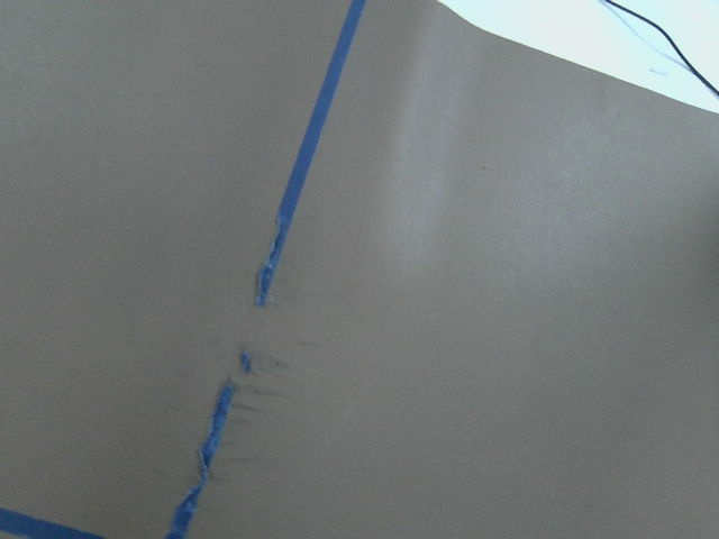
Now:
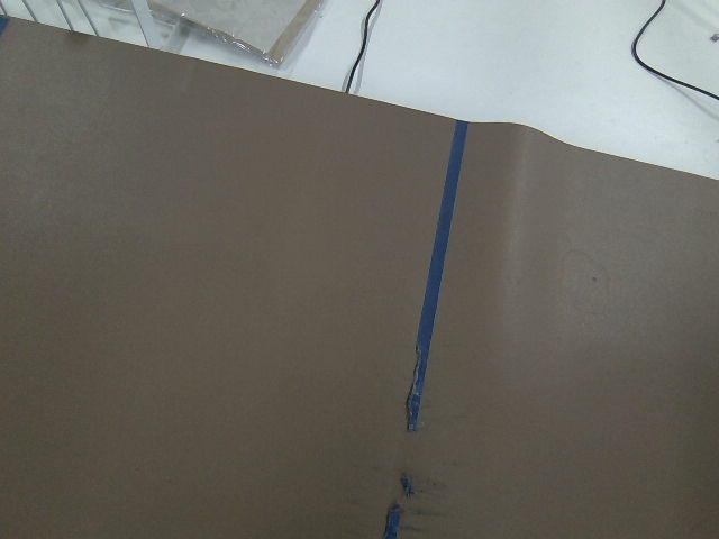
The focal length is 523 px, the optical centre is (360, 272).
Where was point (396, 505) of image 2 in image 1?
[229, 382]
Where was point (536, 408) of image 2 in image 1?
[402, 292]
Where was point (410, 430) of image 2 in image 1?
[257, 304]
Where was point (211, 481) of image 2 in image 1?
[13, 340]
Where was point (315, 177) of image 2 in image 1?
[184, 24]
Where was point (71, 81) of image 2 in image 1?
out of view
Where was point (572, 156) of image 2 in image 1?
[479, 39]
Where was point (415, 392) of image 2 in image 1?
[268, 264]
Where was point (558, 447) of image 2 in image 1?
[421, 335]
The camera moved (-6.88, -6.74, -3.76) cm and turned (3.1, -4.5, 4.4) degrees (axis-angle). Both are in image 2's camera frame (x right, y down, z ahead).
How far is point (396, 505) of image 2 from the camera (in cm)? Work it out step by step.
In image 1: (229, 382)
Lens distortion: small
With the camera's turn undone = (229, 382) rotated by (-3.1, 4.5, -4.4) degrees = (280, 418)
Shift in x = 280 - 396 = -116 px
Pixels from centre = 280 - 360 = -80 px
Depth = (focal length * move right - pixels from centre * move ahead) / shift = (523 * (-6.88) - (-80) * (-3.76)) / (-116) = (-3598.24 - 300.8) / (-116) = -3899.04 / (-116) = 33.6 cm
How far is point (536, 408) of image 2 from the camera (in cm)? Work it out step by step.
In image 1: (402, 292)
Lens distortion: small
With the camera's turn undone = (402, 292) rotated by (-3.1, 4.5, -4.4) degrees = (446, 316)
Shift in y = 316 - 408 = -92 px
Pixels from centre = 316 - 272 = 44 px
Depth = (focal length * move down - pixels from centre * move ahead) / shift = (523 * (-6.74) - 44 * (-3.76)) / (-92) = (-3525.02 - (-165.44)) / (-92) = -3359.58 / (-92) = 36.5 cm
